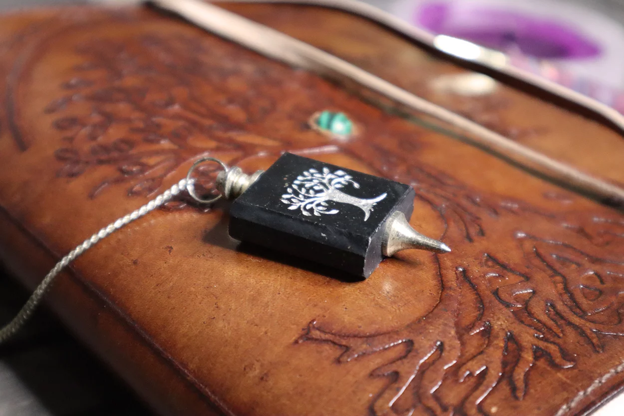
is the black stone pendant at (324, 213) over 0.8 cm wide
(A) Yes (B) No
A
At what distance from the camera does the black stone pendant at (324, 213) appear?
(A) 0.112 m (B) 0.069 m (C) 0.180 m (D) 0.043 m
C
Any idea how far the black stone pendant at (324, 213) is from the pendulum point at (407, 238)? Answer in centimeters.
1.7 cm.
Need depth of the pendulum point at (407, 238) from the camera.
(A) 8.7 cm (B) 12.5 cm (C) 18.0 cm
C
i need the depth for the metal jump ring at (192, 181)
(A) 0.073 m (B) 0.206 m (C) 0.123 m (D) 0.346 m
B
